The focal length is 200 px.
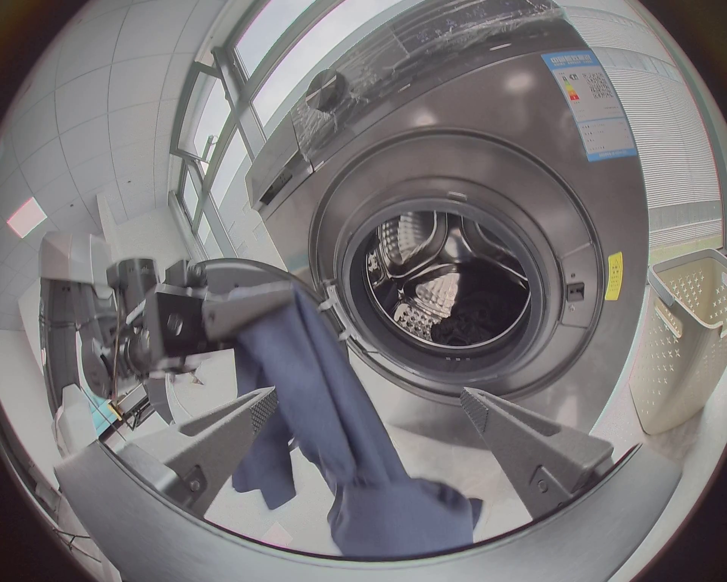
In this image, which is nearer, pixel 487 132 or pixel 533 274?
pixel 487 132

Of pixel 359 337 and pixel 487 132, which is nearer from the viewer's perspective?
pixel 487 132

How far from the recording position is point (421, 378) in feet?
1.22

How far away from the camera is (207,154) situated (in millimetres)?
1571

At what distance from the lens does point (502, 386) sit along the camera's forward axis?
0.27 meters

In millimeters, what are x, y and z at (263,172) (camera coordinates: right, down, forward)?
(-190, -222, 310)

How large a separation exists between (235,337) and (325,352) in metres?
0.07

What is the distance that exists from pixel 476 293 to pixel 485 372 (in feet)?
0.71

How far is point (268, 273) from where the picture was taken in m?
0.33

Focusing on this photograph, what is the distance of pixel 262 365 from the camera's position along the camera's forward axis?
0.12m

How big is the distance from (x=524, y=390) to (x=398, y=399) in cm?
29.1

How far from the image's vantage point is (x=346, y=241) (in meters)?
0.30

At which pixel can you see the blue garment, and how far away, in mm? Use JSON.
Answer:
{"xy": [318, 386], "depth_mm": 116}

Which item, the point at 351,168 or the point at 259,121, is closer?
the point at 351,168

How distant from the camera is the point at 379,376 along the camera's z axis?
435 mm

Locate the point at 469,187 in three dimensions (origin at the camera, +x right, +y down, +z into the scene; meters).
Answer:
(0.111, -0.109, 0.179)

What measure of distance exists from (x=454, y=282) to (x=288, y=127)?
21.07 inches

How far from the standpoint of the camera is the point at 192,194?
7.258 ft
